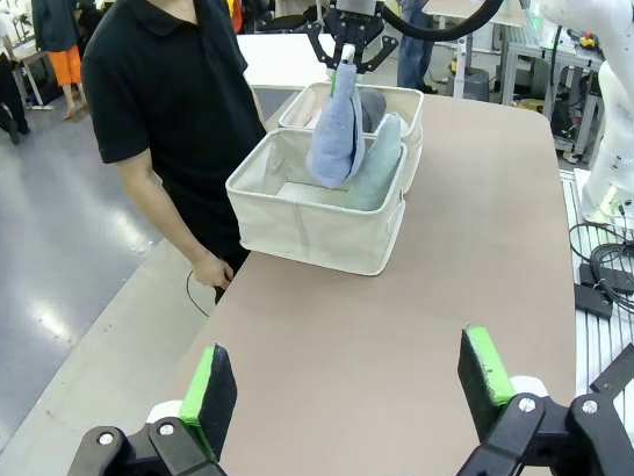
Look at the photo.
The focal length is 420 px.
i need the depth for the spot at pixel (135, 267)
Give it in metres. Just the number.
2.01
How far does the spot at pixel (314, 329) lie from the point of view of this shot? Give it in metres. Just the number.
0.65
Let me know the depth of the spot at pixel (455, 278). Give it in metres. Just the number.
0.70
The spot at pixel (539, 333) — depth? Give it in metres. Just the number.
0.60
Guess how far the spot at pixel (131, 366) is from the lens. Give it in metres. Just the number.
1.58
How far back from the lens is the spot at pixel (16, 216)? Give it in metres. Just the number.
2.43
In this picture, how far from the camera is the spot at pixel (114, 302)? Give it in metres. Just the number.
1.84
